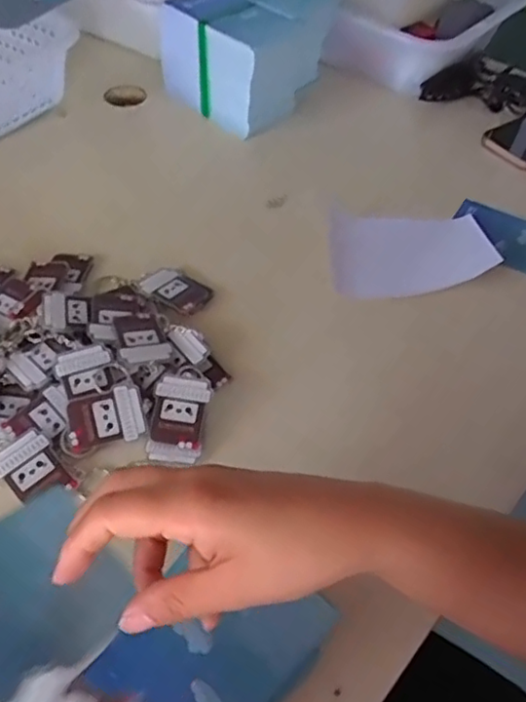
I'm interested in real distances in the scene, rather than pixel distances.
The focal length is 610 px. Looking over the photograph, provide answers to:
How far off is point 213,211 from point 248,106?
191 millimetres

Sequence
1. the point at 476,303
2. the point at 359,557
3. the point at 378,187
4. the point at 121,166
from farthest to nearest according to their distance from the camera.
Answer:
1. the point at 378,187
2. the point at 121,166
3. the point at 476,303
4. the point at 359,557

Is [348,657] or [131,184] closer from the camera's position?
[348,657]

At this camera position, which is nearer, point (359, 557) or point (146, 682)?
point (359, 557)

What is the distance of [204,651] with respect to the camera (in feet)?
1.06

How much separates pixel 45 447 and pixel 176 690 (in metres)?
0.18

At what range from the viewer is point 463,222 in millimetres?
602

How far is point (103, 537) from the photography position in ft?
0.83

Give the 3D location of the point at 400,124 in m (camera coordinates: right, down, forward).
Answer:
(0.191, -0.313, 0.858)

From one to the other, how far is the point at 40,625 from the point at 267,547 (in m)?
0.11

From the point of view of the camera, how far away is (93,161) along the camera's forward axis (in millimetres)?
814

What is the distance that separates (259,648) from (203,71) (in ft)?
1.91

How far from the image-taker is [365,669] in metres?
0.34

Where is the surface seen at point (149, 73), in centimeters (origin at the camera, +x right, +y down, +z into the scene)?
(-13.8, -33.7, 75.8)

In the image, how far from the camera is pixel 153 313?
490 millimetres

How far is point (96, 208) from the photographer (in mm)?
860

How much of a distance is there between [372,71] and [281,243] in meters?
0.34

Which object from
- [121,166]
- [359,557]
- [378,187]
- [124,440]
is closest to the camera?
[359,557]

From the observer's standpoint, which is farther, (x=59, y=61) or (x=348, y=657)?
(x=59, y=61)

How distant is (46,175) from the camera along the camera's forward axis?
2.713ft

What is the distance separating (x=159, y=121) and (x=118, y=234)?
189 millimetres

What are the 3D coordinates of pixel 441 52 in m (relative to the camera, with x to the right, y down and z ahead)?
(0.204, -0.341, 0.711)

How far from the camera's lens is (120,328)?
46.9 cm
